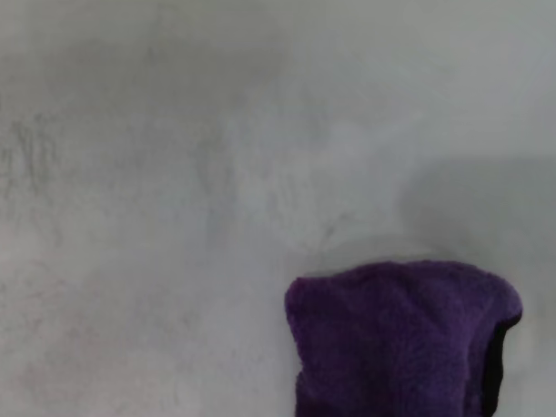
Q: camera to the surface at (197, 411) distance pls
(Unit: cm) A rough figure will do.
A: about 20 cm
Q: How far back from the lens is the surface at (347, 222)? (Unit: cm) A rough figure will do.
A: about 22 cm
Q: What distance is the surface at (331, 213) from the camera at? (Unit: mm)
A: about 222 mm
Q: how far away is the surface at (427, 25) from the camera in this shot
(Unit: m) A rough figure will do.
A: about 0.24 m
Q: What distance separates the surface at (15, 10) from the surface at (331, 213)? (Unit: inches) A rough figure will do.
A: about 6 in
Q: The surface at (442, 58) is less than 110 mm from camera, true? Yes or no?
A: no
